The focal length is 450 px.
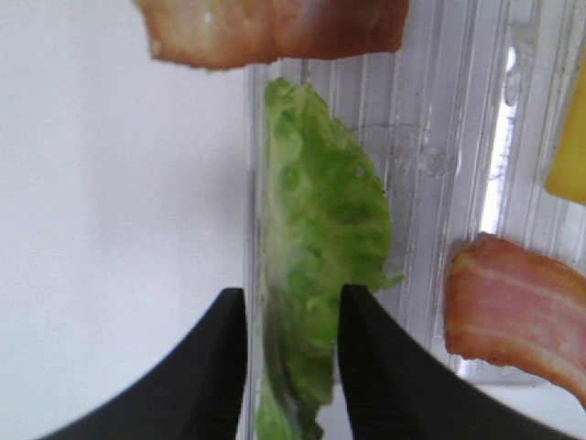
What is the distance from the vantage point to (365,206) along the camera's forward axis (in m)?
0.154

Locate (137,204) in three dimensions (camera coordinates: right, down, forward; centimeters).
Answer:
(-5.5, 0.2, 16.3)

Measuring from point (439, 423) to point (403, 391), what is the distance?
10mm

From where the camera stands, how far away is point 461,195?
16.8 centimetres

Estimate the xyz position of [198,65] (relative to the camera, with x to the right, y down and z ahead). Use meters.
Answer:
(-0.016, -0.023, 0.076)

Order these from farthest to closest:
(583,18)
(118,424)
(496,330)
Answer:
(496,330)
(583,18)
(118,424)

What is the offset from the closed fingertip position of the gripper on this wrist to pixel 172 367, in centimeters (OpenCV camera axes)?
(-2.1, -0.2, -4.1)

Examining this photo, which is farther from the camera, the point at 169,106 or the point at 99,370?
the point at 99,370

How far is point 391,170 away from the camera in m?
0.164

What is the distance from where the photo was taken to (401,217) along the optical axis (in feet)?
0.555

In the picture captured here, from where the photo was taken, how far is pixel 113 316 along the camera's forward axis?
0.174m

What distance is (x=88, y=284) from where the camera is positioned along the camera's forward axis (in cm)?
17.0

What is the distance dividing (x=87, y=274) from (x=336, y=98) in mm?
112

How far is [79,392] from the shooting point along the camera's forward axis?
0.182 metres

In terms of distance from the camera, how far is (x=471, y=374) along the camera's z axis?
188 mm

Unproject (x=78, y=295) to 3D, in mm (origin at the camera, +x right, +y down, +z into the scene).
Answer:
(-80, 36, 171)

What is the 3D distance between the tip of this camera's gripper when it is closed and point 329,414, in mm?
92

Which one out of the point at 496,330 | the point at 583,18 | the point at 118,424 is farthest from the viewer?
the point at 496,330

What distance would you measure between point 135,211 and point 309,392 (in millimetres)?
94

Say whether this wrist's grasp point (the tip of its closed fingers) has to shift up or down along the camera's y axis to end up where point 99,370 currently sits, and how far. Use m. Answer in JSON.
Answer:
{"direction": "down", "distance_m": 0.036}

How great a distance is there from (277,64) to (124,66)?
2.01 inches

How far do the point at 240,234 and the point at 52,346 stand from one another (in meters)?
0.085

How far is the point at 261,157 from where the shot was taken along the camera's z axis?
0.528 ft

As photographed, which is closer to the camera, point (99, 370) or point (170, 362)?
point (170, 362)

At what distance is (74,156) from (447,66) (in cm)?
13.2

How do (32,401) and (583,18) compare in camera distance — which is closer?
(583,18)

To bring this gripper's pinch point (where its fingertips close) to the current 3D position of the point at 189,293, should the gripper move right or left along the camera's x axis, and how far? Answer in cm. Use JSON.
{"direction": "left", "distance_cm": 3.9}
